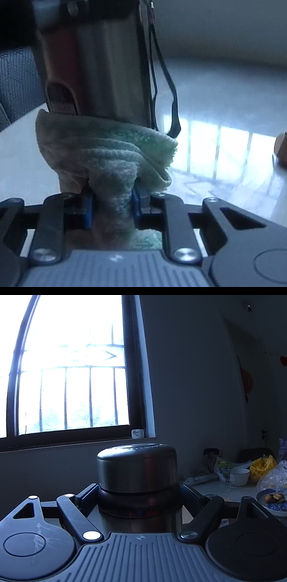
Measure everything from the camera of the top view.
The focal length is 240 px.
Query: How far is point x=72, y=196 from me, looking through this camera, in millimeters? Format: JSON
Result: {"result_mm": 97}
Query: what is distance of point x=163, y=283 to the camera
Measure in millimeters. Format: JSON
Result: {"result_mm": 48}
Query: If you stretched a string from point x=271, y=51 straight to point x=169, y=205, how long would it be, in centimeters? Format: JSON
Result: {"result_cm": 70.8}
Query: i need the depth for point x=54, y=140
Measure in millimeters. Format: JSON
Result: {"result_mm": 113}
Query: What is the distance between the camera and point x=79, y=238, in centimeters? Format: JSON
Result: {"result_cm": 11.2}
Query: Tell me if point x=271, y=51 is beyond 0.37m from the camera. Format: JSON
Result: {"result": true}
